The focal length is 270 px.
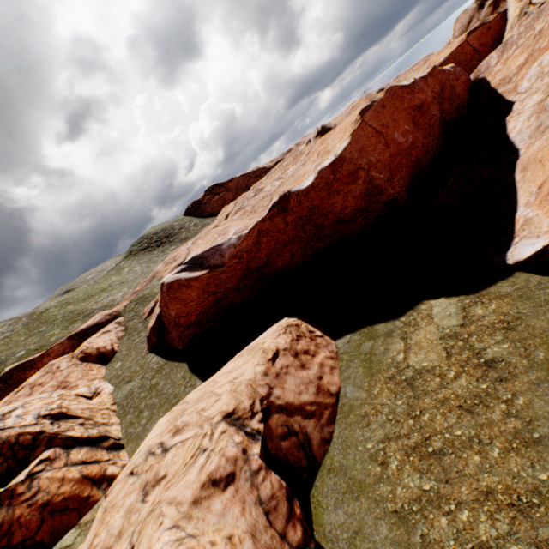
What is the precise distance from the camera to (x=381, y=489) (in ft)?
29.9

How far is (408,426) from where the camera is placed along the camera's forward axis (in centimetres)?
1039

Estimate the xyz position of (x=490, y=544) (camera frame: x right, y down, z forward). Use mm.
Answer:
(5606, 7010, 7133)

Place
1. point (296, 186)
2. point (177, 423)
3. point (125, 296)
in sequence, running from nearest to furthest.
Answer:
1. point (177, 423)
2. point (296, 186)
3. point (125, 296)

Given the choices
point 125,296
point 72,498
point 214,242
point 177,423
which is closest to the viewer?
point 177,423

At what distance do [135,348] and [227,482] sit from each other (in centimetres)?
2116

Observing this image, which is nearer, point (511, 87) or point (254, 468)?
point (254, 468)

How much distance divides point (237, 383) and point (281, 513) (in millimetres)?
5186

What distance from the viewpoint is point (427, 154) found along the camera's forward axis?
24.6 metres

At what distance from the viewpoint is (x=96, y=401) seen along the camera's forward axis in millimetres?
20500

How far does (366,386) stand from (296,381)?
126 inches

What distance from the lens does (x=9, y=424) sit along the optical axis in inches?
601

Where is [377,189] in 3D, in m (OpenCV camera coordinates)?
(8.05, -6.70, 21.56)

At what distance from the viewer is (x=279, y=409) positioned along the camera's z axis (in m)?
11.6

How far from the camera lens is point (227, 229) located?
2269cm

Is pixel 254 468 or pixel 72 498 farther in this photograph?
pixel 72 498

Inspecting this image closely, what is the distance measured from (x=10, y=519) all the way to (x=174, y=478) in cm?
867

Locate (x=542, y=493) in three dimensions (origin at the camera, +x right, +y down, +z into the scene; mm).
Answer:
(7313, 5979, 7488)

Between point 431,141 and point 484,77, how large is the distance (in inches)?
452

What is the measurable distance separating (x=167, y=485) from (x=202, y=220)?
5820 cm

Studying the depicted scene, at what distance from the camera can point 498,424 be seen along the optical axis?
919cm

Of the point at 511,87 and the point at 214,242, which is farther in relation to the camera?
the point at 511,87

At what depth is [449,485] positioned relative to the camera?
8.46 meters
